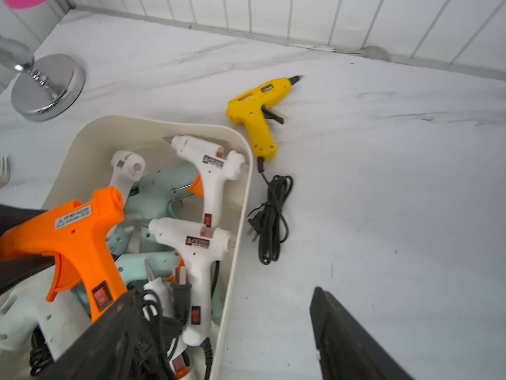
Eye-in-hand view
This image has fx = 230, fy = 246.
Prompt: Thinking about the orange plastic glue gun at (66, 234), would the white glue gun at (218, 170) need to go farther away from the camera or closer to the camera to end up in the same spot?
Response: closer

Prompt: moving the gripper 30 inches forward: do the fingertips end up short of the yellow glue gun at (247, 110)?
Response: no

Prompt: Determine whether the orange plastic glue gun at (66, 234) must move left or right to become horizontally centred in the image.
Response: right

Prompt: Is the orange plastic glue gun at (66, 234) located up or down from the white glue gun at (218, 170), as seen in the picture?
Response: down

Prompt: Against the white glue gun at (218, 170), is the yellow glue gun at (247, 110) down or up in the picture?
Response: up

Prompt: Gripper needs to line up with the yellow glue gun at (247, 110). Right or left?
Response: right

Prompt: is the white glue gun at (218, 170) right of my fingertips?
Response: no

